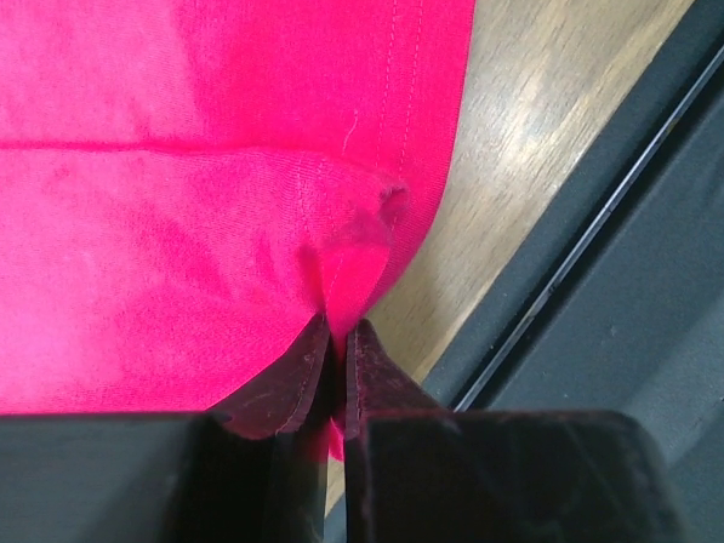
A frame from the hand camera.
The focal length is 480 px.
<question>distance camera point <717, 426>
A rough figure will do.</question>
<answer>6 in</answer>
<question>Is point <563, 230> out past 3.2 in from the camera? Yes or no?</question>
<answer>Yes</answer>
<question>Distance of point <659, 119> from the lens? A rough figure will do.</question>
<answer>5 in</answer>
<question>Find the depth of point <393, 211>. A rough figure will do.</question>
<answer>5 in</answer>
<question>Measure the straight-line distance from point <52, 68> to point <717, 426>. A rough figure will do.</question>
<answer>9 in</answer>
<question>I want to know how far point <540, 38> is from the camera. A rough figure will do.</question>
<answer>5 in</answer>
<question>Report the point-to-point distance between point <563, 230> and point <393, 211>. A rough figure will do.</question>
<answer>2 in</answer>
